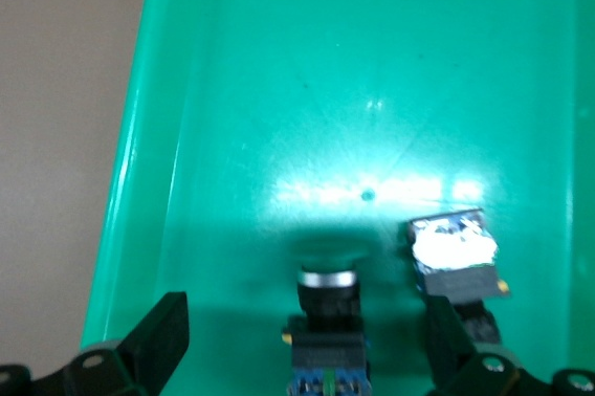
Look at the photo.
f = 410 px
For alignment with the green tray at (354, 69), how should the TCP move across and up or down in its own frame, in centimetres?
right by 2.1; up by 10.1
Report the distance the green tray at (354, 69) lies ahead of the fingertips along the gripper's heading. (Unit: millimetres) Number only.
73
